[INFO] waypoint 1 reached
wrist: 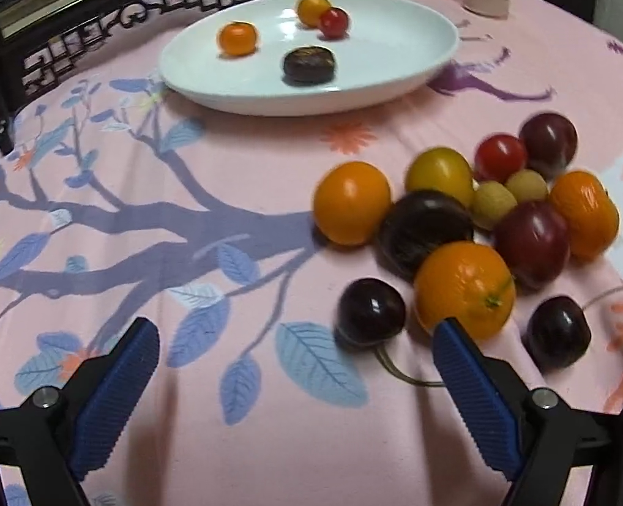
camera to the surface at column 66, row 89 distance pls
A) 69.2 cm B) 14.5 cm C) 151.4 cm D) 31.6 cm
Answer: D
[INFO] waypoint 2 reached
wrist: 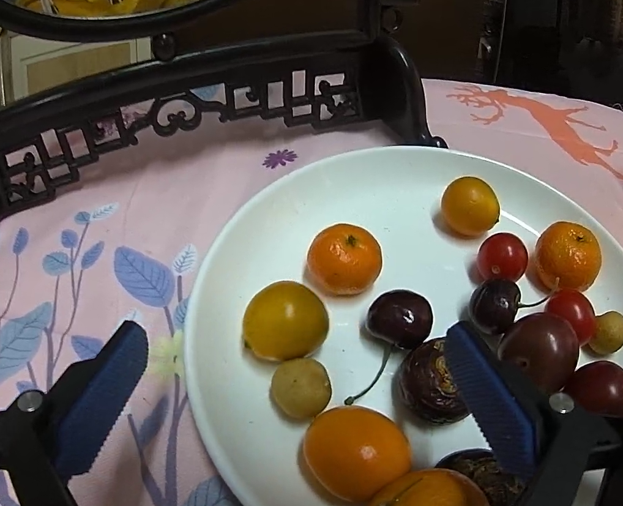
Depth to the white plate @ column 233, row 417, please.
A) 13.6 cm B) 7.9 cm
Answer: A
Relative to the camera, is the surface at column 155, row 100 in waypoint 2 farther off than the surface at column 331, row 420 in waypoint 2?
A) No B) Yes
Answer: B
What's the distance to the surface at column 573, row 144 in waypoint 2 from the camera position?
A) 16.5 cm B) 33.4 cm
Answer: B
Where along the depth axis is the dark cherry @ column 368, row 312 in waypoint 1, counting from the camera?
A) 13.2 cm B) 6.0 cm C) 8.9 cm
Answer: A
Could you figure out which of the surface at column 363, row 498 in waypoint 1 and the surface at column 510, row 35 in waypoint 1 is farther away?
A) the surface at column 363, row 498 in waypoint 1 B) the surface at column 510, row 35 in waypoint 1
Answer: B
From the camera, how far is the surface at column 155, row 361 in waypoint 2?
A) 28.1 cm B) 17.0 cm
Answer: B
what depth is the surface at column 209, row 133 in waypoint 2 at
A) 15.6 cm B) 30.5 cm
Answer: B
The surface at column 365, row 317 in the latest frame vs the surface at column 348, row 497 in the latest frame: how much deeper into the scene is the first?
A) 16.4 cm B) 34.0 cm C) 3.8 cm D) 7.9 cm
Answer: D
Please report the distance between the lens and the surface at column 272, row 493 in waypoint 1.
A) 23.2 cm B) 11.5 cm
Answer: B
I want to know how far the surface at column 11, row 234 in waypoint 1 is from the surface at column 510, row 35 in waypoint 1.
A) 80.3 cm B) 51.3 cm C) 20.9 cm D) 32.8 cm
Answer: B
